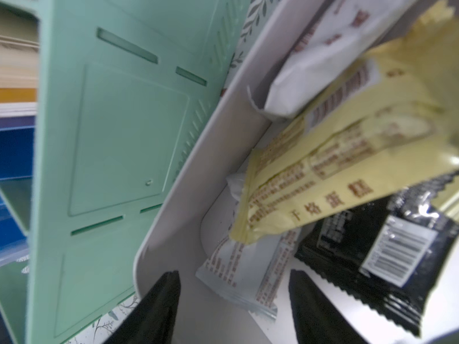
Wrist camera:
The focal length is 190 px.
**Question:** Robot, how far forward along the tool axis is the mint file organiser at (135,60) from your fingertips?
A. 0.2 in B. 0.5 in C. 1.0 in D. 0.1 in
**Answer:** C. 1.0 in

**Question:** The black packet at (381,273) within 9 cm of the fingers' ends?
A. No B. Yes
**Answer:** B. Yes

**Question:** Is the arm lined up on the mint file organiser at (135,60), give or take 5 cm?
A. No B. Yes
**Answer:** A. No

